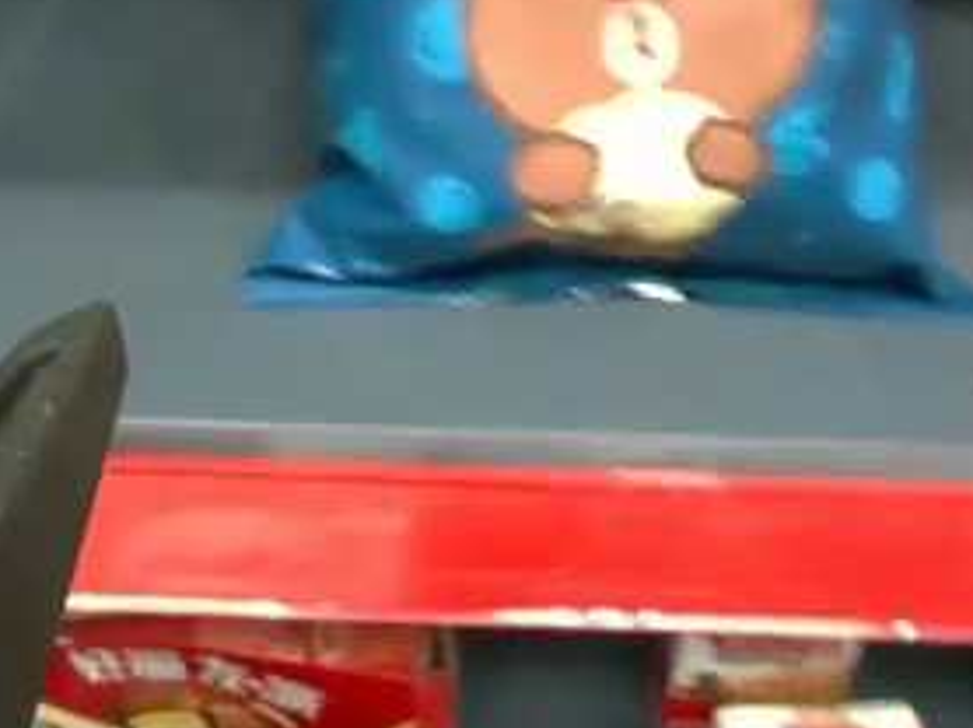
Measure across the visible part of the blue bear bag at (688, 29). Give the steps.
True size: about 15.6 cm
Edges: (318, 22), (909, 34)
Size in the image = sqrt((909 - 318)^2 + (34 - 22)^2) = 591 px
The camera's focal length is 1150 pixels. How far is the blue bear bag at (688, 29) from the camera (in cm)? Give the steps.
Depth = focal length * true size / size in the image = 1150 * 15.6 / 591 = 30.4 cm
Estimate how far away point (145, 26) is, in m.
0.456
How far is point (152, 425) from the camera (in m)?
0.283
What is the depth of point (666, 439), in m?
0.287
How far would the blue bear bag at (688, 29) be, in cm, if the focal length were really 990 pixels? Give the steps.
Depth = focal length * true size / size in the image = 990 * 15.6 / 591 = 26.1 cm
